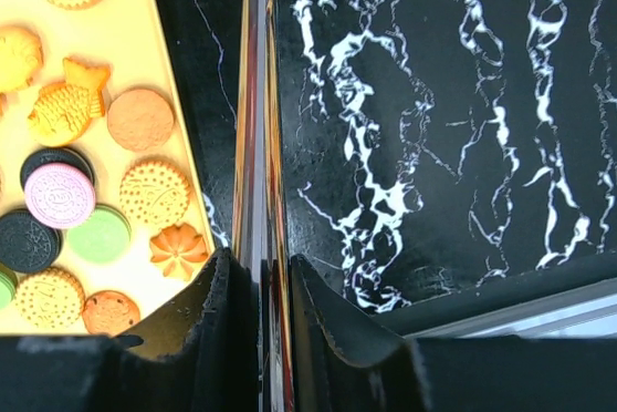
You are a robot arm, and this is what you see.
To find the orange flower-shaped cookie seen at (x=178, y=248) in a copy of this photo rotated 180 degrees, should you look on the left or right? right
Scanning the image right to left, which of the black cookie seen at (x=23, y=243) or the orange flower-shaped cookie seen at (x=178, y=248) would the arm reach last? the black cookie
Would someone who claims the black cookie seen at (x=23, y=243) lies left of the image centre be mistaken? no
